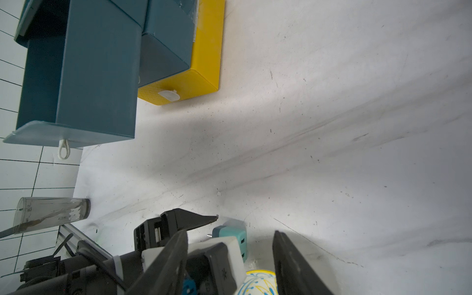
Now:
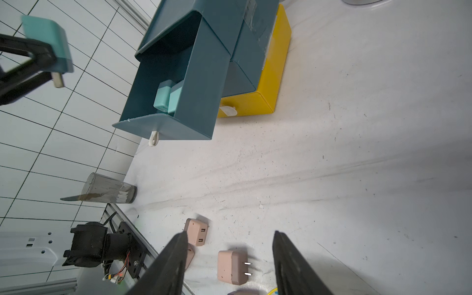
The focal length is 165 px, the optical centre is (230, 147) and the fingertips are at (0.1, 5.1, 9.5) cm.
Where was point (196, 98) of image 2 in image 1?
[95, 90]
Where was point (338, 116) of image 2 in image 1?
[280, 85]
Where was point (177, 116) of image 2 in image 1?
[63, 121]
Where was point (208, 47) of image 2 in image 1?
[99, 16]
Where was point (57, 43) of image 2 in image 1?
out of view
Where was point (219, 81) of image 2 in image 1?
[130, 63]
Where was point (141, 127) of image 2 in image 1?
[42, 138]
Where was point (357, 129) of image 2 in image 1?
[299, 96]
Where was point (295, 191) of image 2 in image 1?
[249, 171]
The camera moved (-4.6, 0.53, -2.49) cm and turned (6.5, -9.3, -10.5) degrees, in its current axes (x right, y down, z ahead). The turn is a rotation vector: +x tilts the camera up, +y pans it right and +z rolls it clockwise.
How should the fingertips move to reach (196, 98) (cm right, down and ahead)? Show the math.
Same point in image 1: (95, 90)
Lens distortion: small
With the camera's turn undone = (95, 90) rotated by (-6.5, 9.3, 10.5) degrees = (147, 97)
Disparity in x = 147 − 196 = -49 px
Pixels from centre = 147 − 230 = -83 px
Depth = (focal length × move right − pixels from centre × move ahead) / disparity = (165 × (-4.6) − (-83) × (-2.49)) / (-49) = (-759 − 206.67) / (-49) = -965.67 / (-49) = 19.7 cm
Right of the camera ≈ -4.0 cm
Down from the camera ≈ -5.4 cm
Offset = (right, down, depth) − fingertips = (-4.0, -5.4, 19.7) − (0.1, 5.1, 9.5) = (-4.1, -10.5, 10.2) cm
Between the fingers? no
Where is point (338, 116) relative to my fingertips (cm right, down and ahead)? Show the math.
Same point in image 1: (280, 85)
Lens distortion: small
With the camera's turn undone = (280, 85) rotated by (-6.5, 9.3, 10.5) degrees = (318, 115)
Disparity in x = 318 − 338 = -20 px
Pixels from centre = 318 − 230 = 88 px
Depth = (focal length × move right − pixels from centre × move ahead) / disparity = (165 × (-4.6) − 88 × (-2.49)) / (-20) = (-759 − (-219.12)) / (-20) = -539.88 / (-20) = 27.0 cm
Right of the camera ≈ 17.8 cm
Down from the camera ≈ -4.7 cm
Offset = (right, down, depth) − fingertips = (17.8, -4.7, 27.0) − (0.1, 5.1, 9.5) = (17.7, -9.8, 17.5) cm
Between the fingers? no
